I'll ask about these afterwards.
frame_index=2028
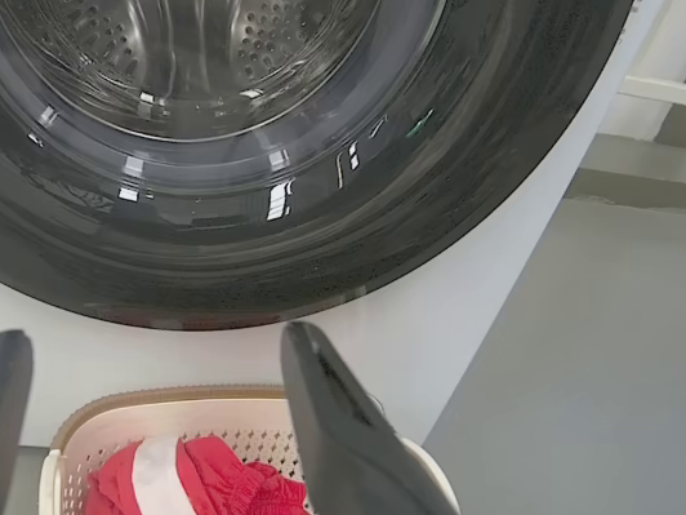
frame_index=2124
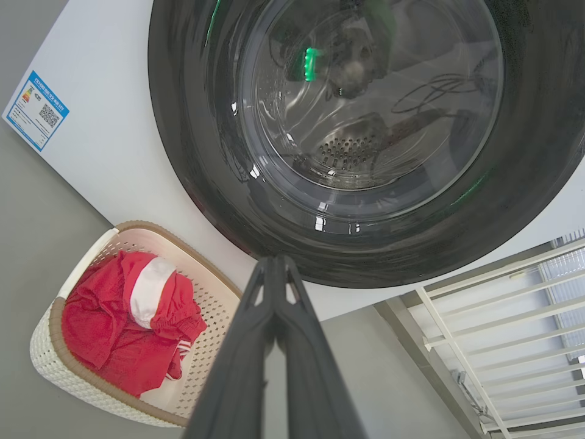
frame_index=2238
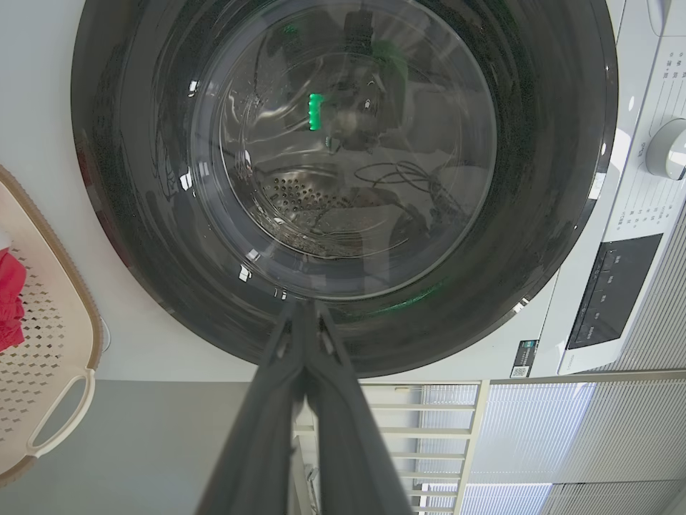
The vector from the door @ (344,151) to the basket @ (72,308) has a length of 0.368 meters.
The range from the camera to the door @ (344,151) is 0.331 meters.
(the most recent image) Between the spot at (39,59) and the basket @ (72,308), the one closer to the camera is the spot at (39,59).
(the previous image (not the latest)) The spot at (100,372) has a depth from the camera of 0.337 meters.
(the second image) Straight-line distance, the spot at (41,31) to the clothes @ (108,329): 0.581 meters.
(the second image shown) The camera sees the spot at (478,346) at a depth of 1.478 meters.
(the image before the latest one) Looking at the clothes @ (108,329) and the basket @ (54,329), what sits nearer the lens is the basket.
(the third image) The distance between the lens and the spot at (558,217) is 0.302 meters.
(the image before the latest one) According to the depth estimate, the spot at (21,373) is 0.329 meters from the camera.
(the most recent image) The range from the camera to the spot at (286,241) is 0.372 meters.
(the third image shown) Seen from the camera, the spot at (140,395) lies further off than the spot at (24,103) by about 0.373 meters.
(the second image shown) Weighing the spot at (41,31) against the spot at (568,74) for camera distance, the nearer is the spot at (568,74).
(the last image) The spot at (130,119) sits 0.267 meters from the camera.
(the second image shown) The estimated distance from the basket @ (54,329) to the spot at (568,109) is 0.527 meters.
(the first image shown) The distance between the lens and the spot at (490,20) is 0.374 meters.
